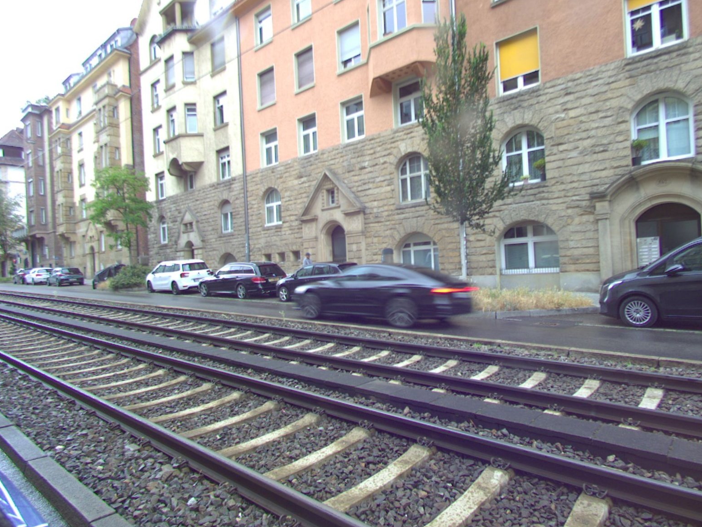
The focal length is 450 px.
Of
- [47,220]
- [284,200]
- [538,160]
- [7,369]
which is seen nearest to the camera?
[7,369]

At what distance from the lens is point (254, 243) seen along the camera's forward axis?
26.0 meters

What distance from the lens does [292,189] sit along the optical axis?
77.7 ft

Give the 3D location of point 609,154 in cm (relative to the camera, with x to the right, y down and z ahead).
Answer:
(794, -325, 1370)

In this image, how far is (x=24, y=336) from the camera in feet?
36.7

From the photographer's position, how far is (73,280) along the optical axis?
35.4 m

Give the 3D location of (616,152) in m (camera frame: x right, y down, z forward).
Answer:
(8.09, -3.29, 13.57)

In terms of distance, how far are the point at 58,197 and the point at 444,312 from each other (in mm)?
49795

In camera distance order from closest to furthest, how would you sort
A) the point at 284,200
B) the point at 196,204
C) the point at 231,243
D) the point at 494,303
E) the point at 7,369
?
1. the point at 7,369
2. the point at 494,303
3. the point at 284,200
4. the point at 231,243
5. the point at 196,204

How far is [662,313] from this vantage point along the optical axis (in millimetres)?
9007

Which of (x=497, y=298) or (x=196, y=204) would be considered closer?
(x=497, y=298)

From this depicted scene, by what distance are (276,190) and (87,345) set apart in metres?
16.4

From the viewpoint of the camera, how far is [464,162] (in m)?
13.3

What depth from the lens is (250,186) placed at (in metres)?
26.0

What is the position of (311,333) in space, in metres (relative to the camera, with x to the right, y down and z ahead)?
(-0.80, 1.39, 9.18)

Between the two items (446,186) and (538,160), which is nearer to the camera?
(446,186)

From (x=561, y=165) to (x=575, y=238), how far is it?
2350 millimetres

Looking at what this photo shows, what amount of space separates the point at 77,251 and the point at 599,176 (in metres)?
47.1

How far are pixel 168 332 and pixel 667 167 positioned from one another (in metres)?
13.9

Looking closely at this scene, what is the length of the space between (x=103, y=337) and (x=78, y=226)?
137 ft

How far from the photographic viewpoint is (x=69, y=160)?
4572 centimetres

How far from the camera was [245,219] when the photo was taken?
26.4 metres

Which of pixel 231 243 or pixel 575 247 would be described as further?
pixel 231 243
